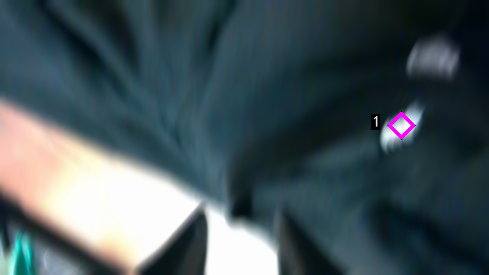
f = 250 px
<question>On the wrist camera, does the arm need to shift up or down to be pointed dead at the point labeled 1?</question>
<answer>Up</answer>
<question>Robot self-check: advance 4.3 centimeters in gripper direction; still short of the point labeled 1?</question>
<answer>Yes</answer>
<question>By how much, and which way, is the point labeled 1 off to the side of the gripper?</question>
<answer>8.9 centimeters right</answer>
